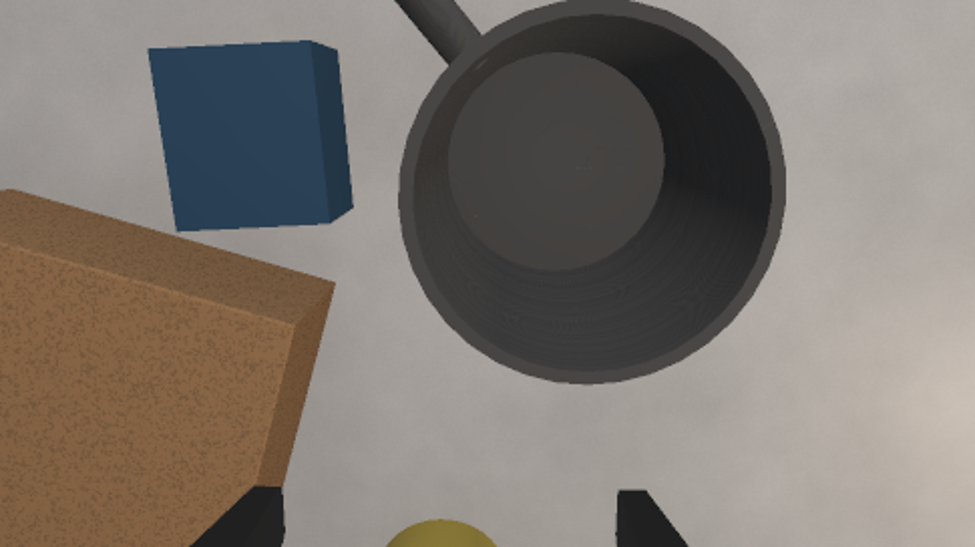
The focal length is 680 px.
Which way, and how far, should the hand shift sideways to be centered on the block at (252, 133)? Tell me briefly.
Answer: Roughly 6.2 cm to the left for the block at (252, 133).
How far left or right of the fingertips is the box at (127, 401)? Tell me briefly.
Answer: About 9.9 cm to the left.
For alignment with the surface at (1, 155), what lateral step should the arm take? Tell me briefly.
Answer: From here, 16.1 cm to the left.
